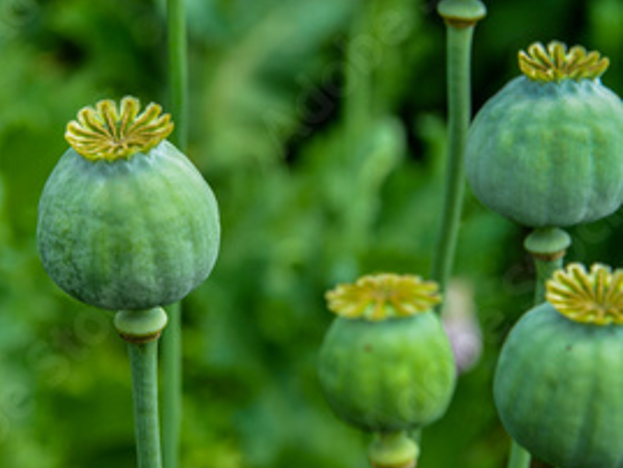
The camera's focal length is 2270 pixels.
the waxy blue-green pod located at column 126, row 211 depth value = 53.2 cm
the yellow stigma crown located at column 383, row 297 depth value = 54.7 cm
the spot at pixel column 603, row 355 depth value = 53.9 cm
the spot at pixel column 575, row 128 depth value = 59.9 cm
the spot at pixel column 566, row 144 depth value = 59.5 cm
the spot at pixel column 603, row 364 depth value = 53.8 cm
